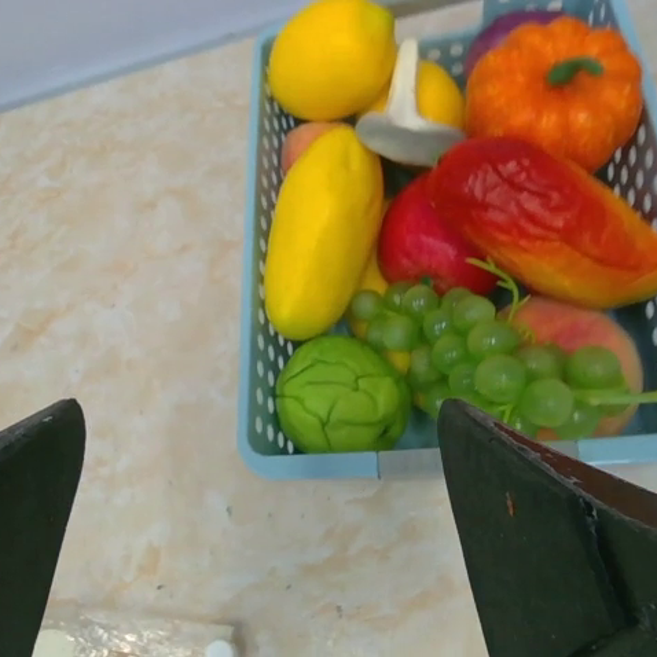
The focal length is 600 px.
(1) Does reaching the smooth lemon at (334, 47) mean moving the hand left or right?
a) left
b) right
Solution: b) right
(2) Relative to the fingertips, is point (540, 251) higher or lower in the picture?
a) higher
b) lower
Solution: a) higher
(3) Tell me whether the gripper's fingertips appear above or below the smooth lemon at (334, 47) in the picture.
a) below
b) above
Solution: a) below
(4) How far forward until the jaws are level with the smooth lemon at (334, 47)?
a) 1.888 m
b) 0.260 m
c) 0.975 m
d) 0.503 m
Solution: b) 0.260 m
